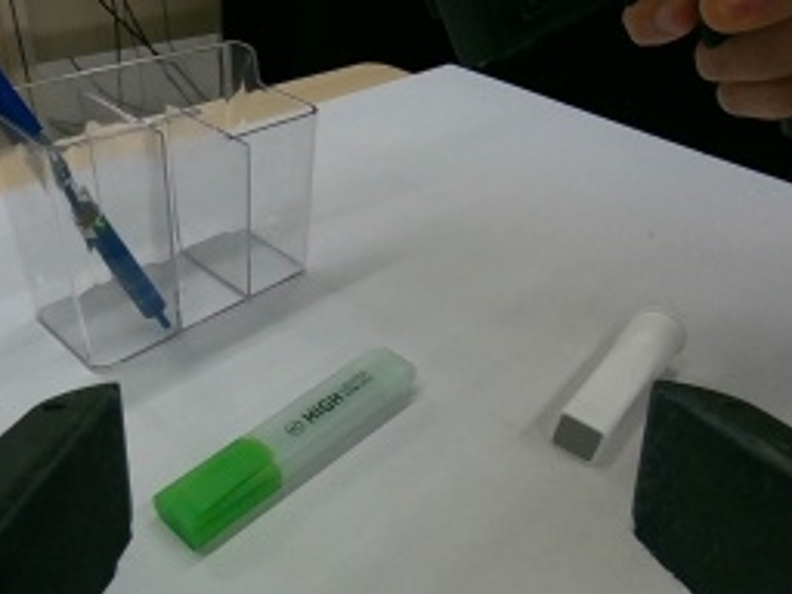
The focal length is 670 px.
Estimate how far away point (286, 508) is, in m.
0.241
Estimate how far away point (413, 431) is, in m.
0.274
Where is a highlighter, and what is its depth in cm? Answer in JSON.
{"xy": [273, 456], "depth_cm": 24.2}
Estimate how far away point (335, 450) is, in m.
0.262
